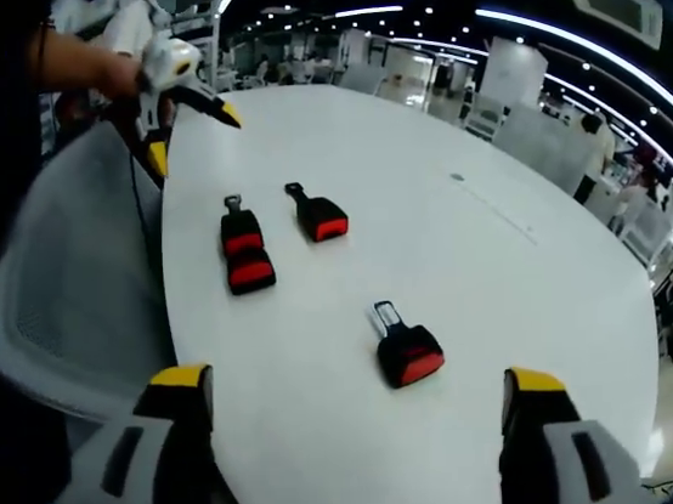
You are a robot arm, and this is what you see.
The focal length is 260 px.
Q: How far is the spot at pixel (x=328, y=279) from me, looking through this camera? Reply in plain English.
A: It's 289 mm away.
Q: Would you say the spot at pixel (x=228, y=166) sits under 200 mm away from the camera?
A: no
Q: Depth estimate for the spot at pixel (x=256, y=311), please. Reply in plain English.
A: It's roughly 250 mm from the lens.
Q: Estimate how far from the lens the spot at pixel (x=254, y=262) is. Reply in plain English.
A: Maybe 257 mm.
